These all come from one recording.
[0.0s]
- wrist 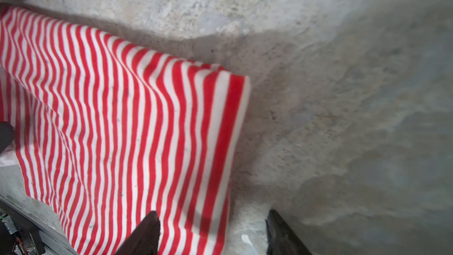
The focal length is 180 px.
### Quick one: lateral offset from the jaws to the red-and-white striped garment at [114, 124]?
Maybe 64 mm to the left.

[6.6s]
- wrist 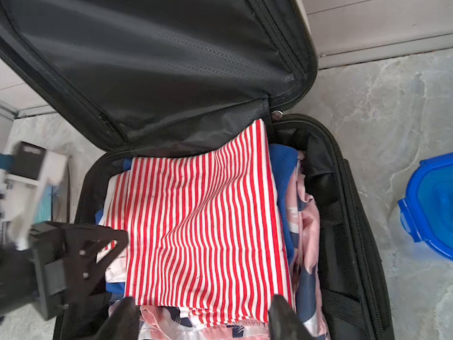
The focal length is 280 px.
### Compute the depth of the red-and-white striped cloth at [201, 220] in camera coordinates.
The red-and-white striped cloth at [201, 220] sits about 353 mm away.

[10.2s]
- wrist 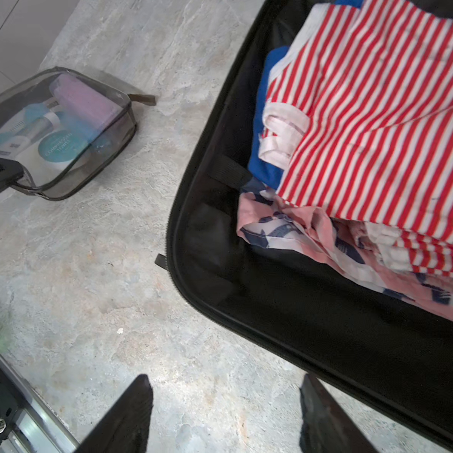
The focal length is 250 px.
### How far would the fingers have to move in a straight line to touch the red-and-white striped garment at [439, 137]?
242 mm in a straight line.

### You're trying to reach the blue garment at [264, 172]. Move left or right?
For the blue garment at [264, 172], it's right.

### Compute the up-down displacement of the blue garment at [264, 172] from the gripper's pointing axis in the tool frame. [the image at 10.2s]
The blue garment at [264, 172] is 30 mm up.

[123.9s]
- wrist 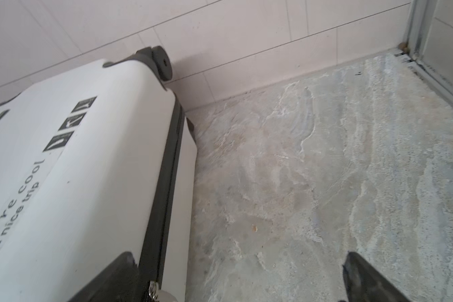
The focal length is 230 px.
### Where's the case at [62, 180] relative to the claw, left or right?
Left, I think.

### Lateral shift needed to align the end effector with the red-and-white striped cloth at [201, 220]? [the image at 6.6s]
Estimate: 8 mm to the right.

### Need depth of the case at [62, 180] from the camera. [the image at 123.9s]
That's 192 mm.

